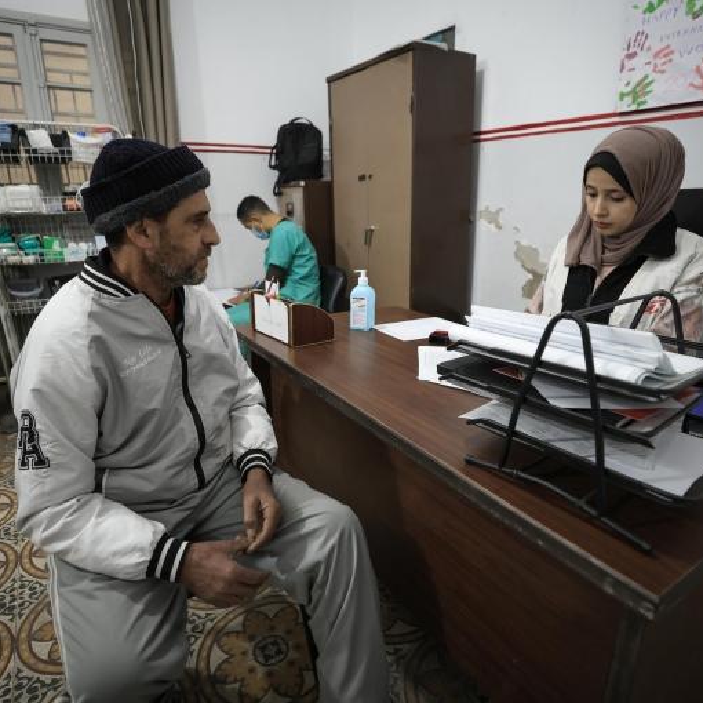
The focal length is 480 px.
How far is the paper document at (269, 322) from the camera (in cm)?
173.7
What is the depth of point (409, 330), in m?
1.84
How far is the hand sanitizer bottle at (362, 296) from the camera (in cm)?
181.3
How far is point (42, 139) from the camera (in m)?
2.67
